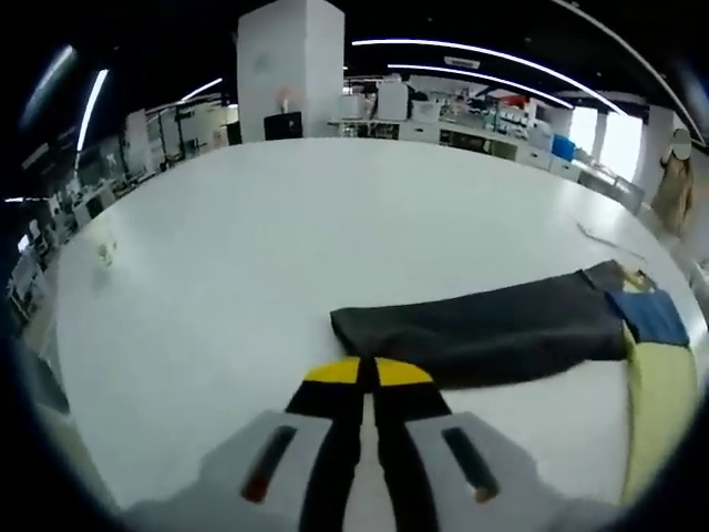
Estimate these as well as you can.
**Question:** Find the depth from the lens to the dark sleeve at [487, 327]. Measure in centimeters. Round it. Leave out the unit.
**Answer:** 17

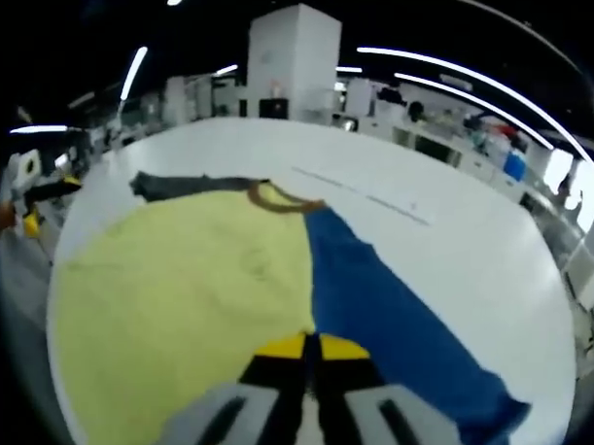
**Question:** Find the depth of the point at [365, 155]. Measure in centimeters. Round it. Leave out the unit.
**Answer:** 57

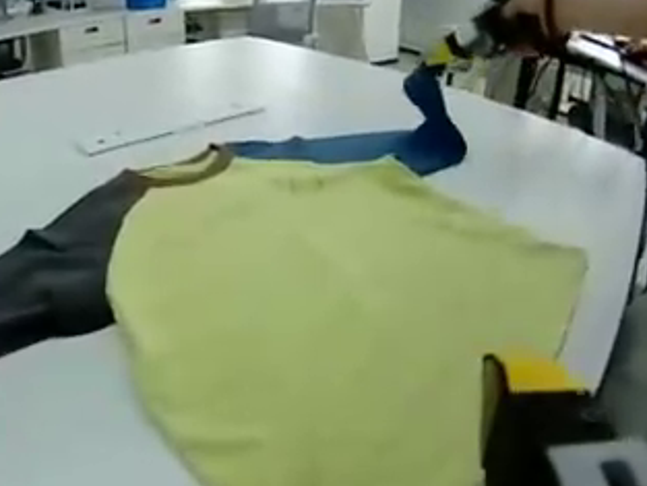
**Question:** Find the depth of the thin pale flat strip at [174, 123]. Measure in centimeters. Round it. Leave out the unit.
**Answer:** 60

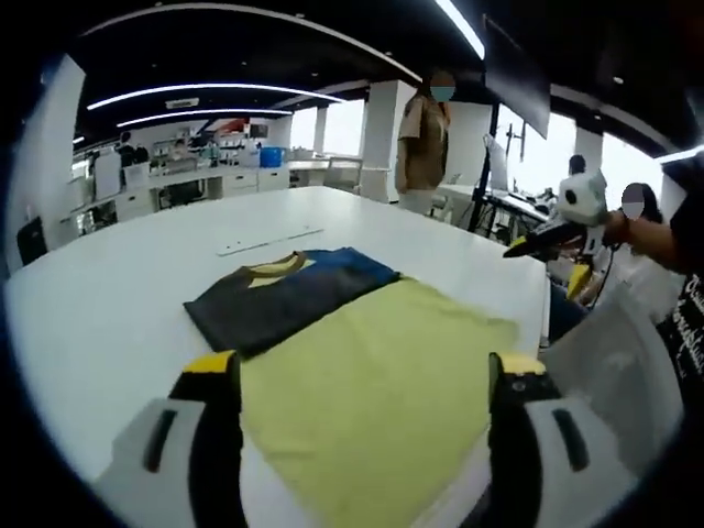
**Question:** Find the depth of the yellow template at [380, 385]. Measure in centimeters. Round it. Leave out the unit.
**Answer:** 23

